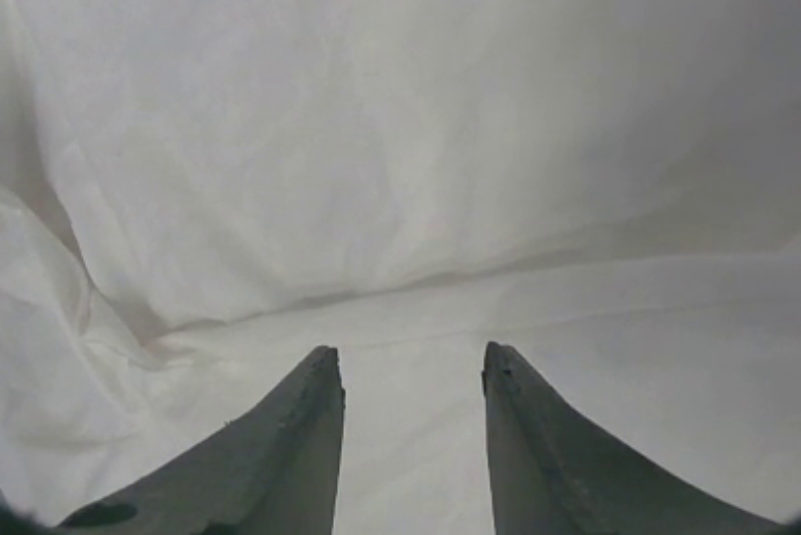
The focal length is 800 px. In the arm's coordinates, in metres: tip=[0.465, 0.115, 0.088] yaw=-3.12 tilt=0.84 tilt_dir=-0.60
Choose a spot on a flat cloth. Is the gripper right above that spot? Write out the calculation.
Flat cloth: pixel (480, 35)
Where the gripper would land: (602, 249)
Offset right in the picture ≈ -0.039 m
Offset up in the picture ≈ 0.047 m
Picture right, in the arm's axes = (cos(yaw), sin(yaw)) = (cos(-3.12), sin(-3.12)) = (-1.000, -0.022)
Picture up, in the arm's axes = (-sin(yaw), cos(yaw)) = (0.022, -1.000)
Move = offset right × picture right + offset up × picture up = -0.039 × (-1.000, -0.022) + 0.047 × (0.022, -1.000) = (0.040, -0.046) m
New position = tip + move = (0.465, 0.115) + (0.040, -0.046) = (0.505, 0.069) m
Distance to move = √(0.040² + (-0.046)²) = 0.061 m
Lined up (within 0.02 m)? 0.061 ≥ 0.02, so no
